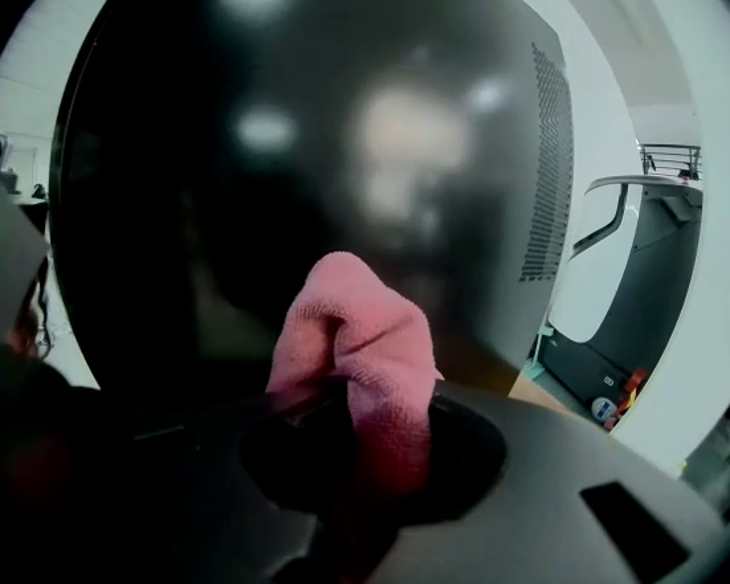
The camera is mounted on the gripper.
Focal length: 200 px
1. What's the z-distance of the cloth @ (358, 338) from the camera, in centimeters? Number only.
8.7
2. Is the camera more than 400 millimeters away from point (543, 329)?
Yes.
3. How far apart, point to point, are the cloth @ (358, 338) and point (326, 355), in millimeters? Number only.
26
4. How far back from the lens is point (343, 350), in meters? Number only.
0.088
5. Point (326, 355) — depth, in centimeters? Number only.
10.2
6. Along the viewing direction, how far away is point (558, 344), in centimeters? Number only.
78.5
